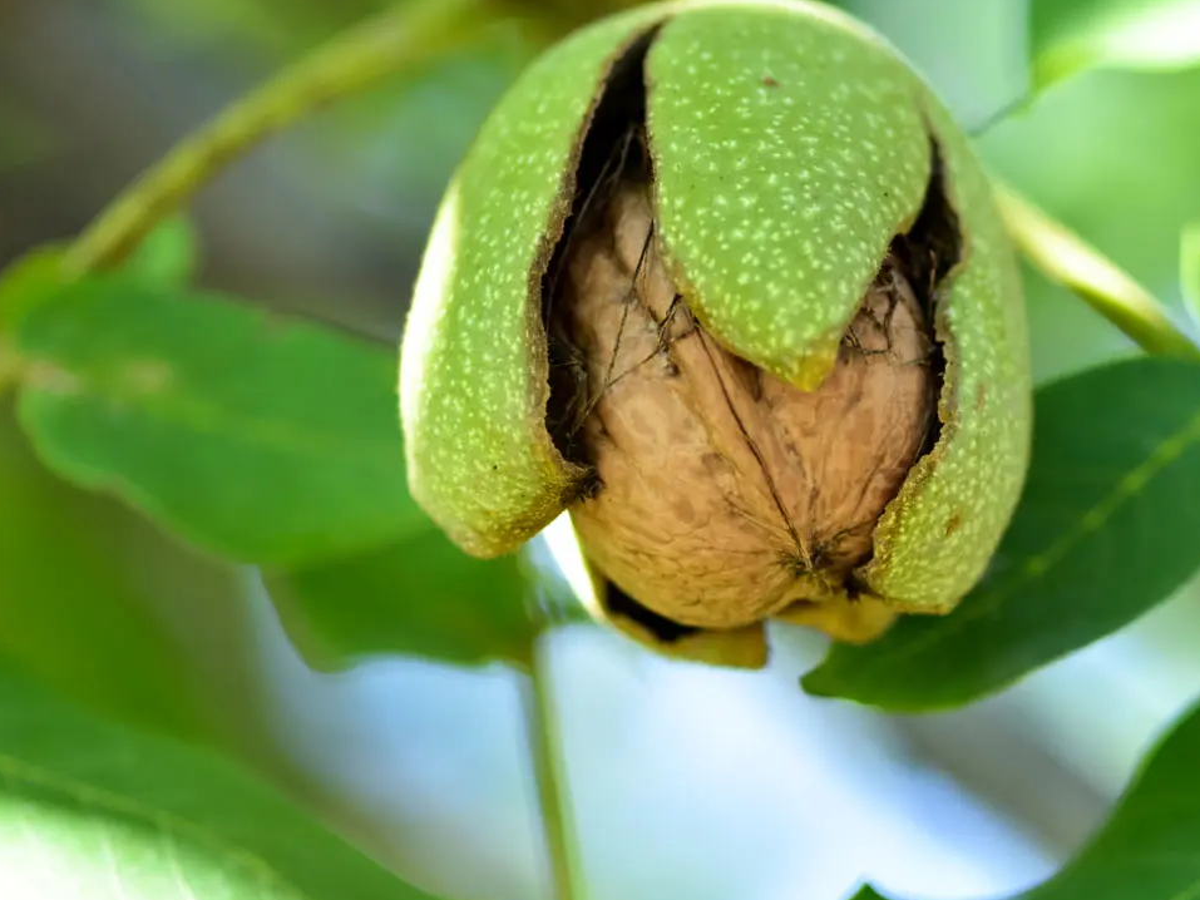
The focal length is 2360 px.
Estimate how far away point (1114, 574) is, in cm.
19.5
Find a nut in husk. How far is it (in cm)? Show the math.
Pixel: (722, 327)
Edge pixels: (578, 34), (872, 634)
Size in pixels = sqrt((872 - 578)**2 + (634 - 34)**2) = 668 px
Actual size ~ 4.9 cm
Depth = focal length * actual size / size in pixels = 2360 * 4.9 / 668 = 17.3 cm
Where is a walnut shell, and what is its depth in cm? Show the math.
Pixel: (726, 435)
Edge pixels: (556, 297), (872, 549)
Size in pixels = sqrt((872 - 556)**2 + (549 - 297)**2) = 404 px
Actual size ~ 3.0 cm
Depth = focal length * actual size / size in pixels = 2360 * 3.0 / 404 = 17.5 cm
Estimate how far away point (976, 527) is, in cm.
17.4
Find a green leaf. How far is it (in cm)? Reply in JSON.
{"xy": [1078, 533], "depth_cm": 19.8}
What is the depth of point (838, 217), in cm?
16.8
